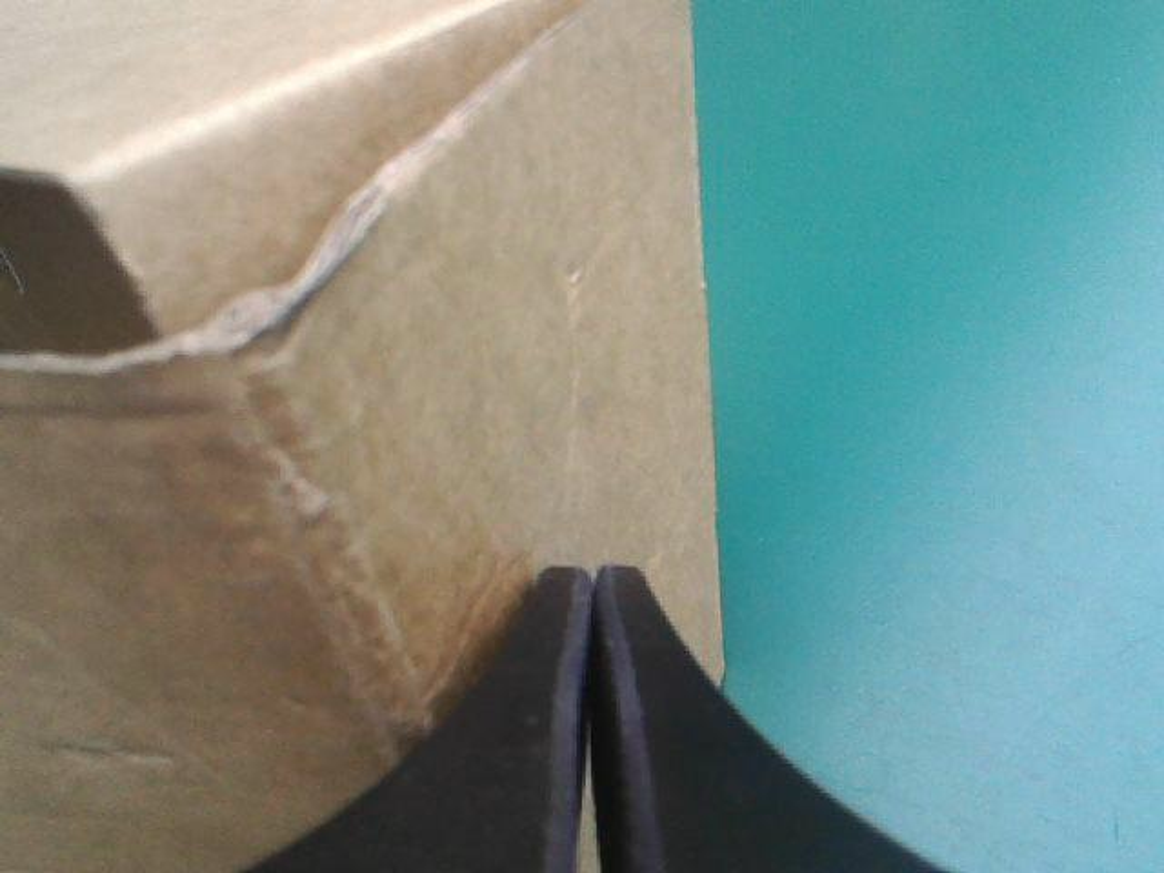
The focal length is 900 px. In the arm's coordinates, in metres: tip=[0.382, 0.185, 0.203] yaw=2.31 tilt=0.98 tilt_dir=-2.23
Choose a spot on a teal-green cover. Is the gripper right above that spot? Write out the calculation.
Teal-green cover: pixel (935, 173)
Going straight down, the gripper lands at: (711, 805)
Offset right in the image ≈ 0.092 m
Offset up in the image ≈ 0.199 m
Image right, in the arm's axes = (cos(yaw), sin(yaw)) = (cos(2.31), sin(2.31)) = (-0.674, 0.739)
Image up, in the arm's axes = (-sin(yaw), cos(yaw)) = (-0.739, -0.674)
Move = offset right · image right + offset up · image up = 0.092 · (-0.674, 0.739) + 0.199 · (-0.739, -0.674) = (-0.209, -0.066) m
New position = tip + move = (0.382, 0.185) + (-0.209, -0.066) = (0.173, 0.119) m
Length of the move = √((-0.209)² + (-0.066)²) = 0.219 m
Lined up (within 0.02 m)? 0.219 ≥ 0.02, so no
